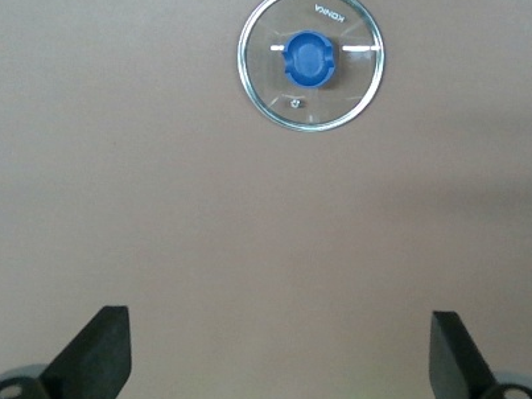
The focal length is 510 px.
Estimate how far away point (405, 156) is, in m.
0.629
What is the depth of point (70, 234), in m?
0.670
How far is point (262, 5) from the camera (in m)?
0.602
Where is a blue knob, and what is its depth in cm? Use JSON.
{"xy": [310, 52], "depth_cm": 54.9}
